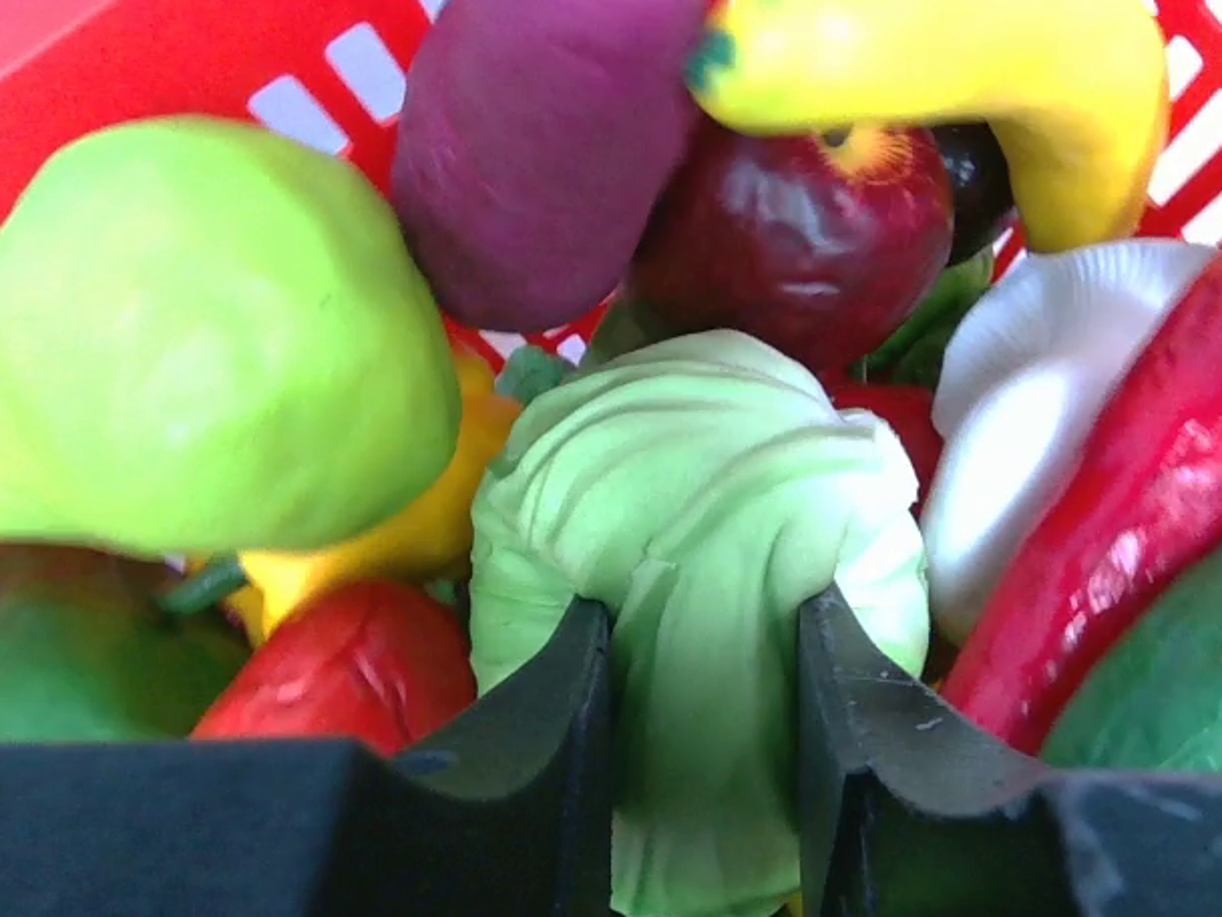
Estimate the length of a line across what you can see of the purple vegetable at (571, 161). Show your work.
Real span: about 4.5 cm
Edge pixels: (397, 139), (672, 174)
Apparent span = sqrt((672 - 397)^2 + (174 - 139)^2) = 277 px
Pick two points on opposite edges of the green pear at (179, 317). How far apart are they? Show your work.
Real span: about 6.2 cm
Edge pixels: (157, 556), (199, 117)
Apparent span = sqrt((199 - 157)^2 + (556 - 117)^2) = 441 px
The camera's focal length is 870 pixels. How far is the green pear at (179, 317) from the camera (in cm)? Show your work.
Distance from the camera = focal length * real span / apparent span = 870 * 6.2 / 441 = 12.2 cm
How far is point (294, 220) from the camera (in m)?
0.12
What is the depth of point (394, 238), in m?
0.14
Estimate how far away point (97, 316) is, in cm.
11.1
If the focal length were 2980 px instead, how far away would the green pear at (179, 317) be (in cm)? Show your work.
Distance from the camera = focal length * real span / apparent span = 2980 * 6.2 / 441 = 41.9 cm
